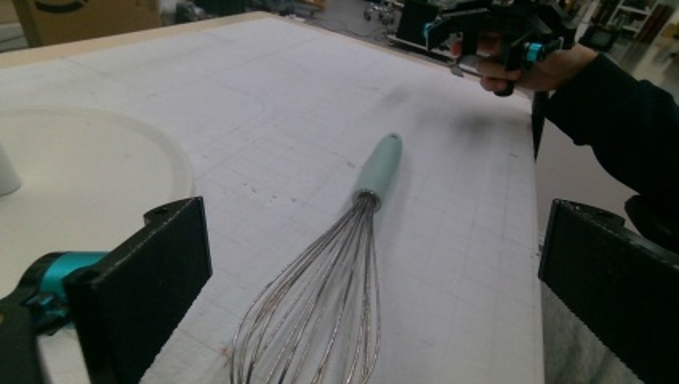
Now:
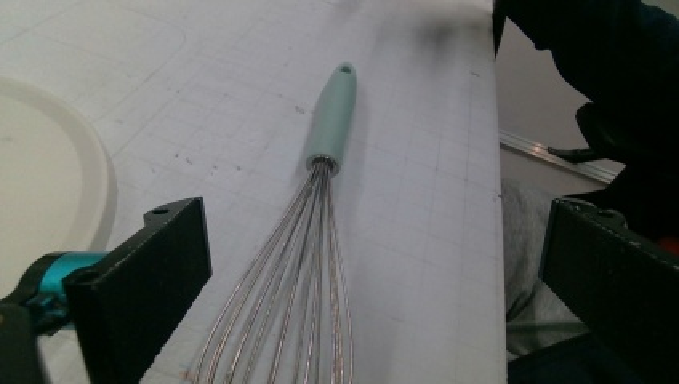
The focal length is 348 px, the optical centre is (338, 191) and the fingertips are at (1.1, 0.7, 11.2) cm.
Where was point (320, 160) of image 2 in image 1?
[365, 195]
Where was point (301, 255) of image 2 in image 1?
[339, 270]
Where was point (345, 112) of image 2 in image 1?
[390, 164]
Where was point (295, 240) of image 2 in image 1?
[333, 256]
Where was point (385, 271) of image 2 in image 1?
[417, 298]
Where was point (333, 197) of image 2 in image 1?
[374, 231]
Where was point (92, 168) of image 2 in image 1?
[180, 182]
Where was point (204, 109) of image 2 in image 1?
[272, 156]
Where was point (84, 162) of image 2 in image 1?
[175, 177]
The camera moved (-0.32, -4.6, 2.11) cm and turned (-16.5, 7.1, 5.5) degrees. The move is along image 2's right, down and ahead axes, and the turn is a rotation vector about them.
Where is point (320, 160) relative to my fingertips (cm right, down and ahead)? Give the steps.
Same point in image 1: (365, 195)
Lens distortion: small
With the camera's turn undone = (365, 195) rotated by (16.5, -7.1, -5.5) degrees = (317, 92)
Parallax in y = 92 − 160 = -68 px
Pixels from centre = 92 − 191 = -99 px
Depth = (focal length × move down − pixels from centre × move ahead) ÷ parallax = (348 × (-4.6) − (-99) × 2.11) ÷ (-68) = (-1600.8 − (-208.89)) ÷ (-68) = -1391.91 ÷ (-68) = 20.5 cm
Right of the camera = (x − centre x) × depth ÷ focal length = (320 − 338) × 20.5 ÷ 348 = -1.1 cm
Down from the camera = (y − centre y) × depth ÷ focal length = (160 − 191) × 20.5 ÷ 348 = -1.8 cm
Offset = (right, down, depth) − fingertips = (-1.1, -1.8, 20.5) − (1.1, 0.7, 11.2) = (-2.2, -2.5, 9.3) cm
Between the fingers? no
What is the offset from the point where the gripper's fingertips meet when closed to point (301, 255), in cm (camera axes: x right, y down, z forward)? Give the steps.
Same point in image 1: (339, 270)
Lens distortion: small
With the camera's turn undone = (339, 270) rotated by (16.5, -7.1, -5.5) degrees = (299, 170)
Parallax in y = 170 − 255 = -85 px
Pixels from centre = 170 − 191 = -21 px
Depth = (focal length × move down − pixels from centre × move ahead) ÷ parallax = (348 × (-4.6) − (-21) × 2.11) ÷ (-85) = (-1600.8 − (-44.31)) ÷ (-85) = -1556.49 ÷ (-85) = 18.3 cm
Right of the camera = (x − centre x) × depth ÷ focal length = (301 − 338) × 18.3 ÷ 348 = -1.9 cm
Down from the camera = (y − centre y) × depth ÷ focal length = (255 − 191) × 18.3 ÷ 348 = 3.4 cm
Offset = (right, down, depth) − fingertips = (-1.9, 3.4, 18.3) − (1.1, 0.7, 11.2) = (-3.0, 2.7, 7.1) cm
Between the fingers? no
